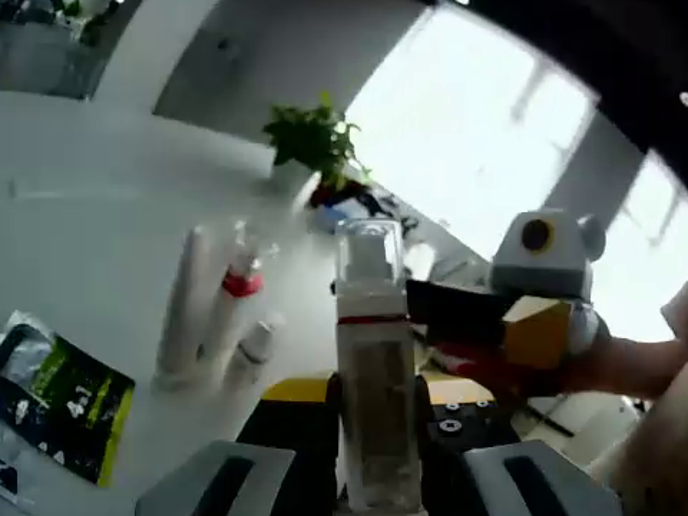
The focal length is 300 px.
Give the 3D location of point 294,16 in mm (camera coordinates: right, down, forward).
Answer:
(-511, -2215, 2136)

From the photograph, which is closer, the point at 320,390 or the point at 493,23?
the point at 320,390

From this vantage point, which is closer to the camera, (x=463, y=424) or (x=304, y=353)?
(x=463, y=424)

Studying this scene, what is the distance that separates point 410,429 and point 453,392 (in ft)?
0.076

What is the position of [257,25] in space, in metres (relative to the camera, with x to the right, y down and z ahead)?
(-0.888, -2.204, 2.200)

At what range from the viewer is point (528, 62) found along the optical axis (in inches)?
69.78

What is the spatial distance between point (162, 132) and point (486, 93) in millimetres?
2238

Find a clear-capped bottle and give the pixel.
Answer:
[373, 364]

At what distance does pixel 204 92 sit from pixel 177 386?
3022 mm

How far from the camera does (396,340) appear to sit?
10.3 centimetres

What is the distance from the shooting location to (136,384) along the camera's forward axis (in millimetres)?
222

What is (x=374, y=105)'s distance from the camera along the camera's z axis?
2.211 meters

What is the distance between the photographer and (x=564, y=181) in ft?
6.037

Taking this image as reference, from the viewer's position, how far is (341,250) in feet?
0.383

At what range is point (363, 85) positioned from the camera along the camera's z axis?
218.7 centimetres

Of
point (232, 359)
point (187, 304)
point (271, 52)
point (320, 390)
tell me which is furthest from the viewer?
point (271, 52)

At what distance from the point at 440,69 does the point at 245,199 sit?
2.097 meters

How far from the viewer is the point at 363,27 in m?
2.062

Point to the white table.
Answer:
[52,201]
